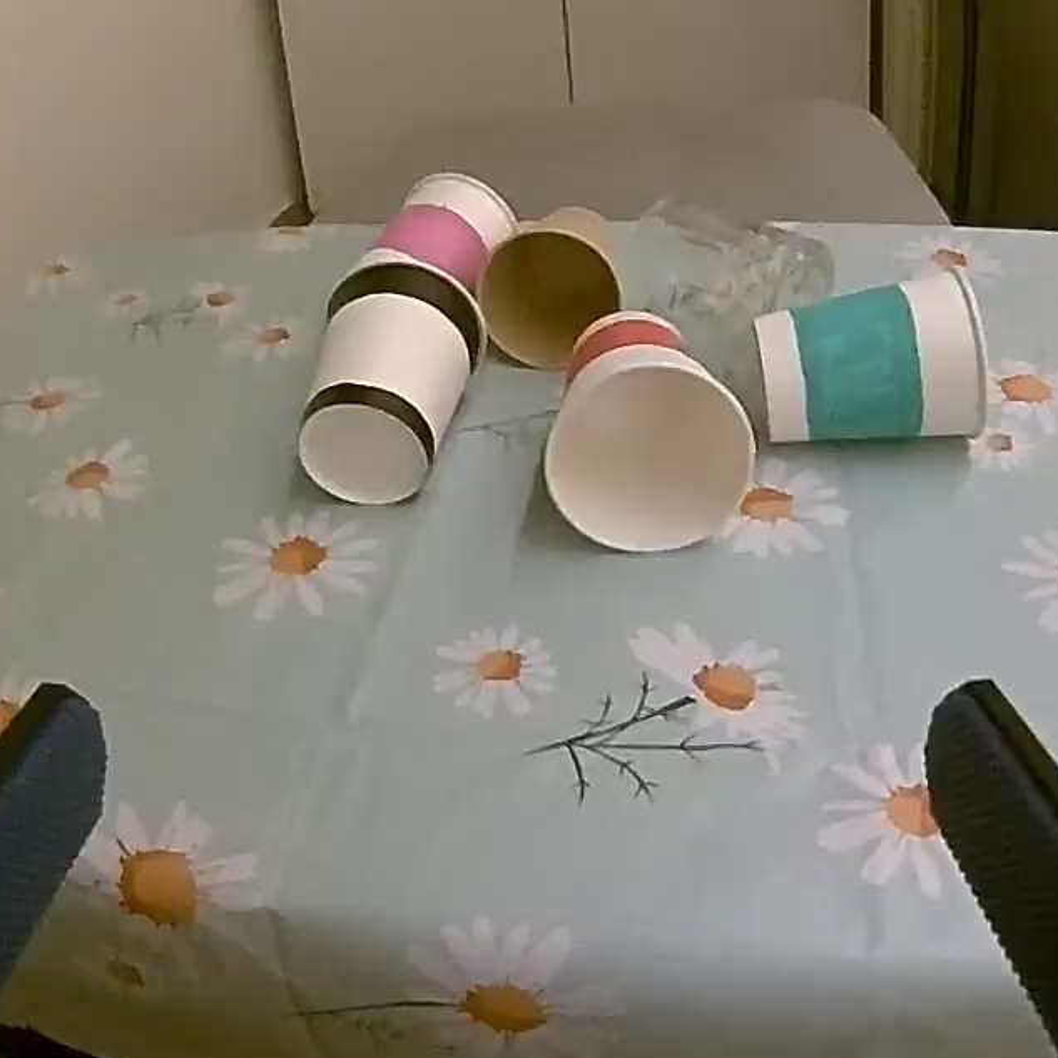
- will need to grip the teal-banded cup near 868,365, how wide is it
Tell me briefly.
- The teal-banded cup near 868,365 is roughly 6.1cm across.
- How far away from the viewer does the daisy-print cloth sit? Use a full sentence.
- The photo places the daisy-print cloth at a depth of 27.2cm.
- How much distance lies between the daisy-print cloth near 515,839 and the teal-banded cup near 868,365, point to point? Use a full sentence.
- The estimated distance from the teal-banded cup near 868,365 to the daisy-print cloth near 515,839 is 22.8cm.
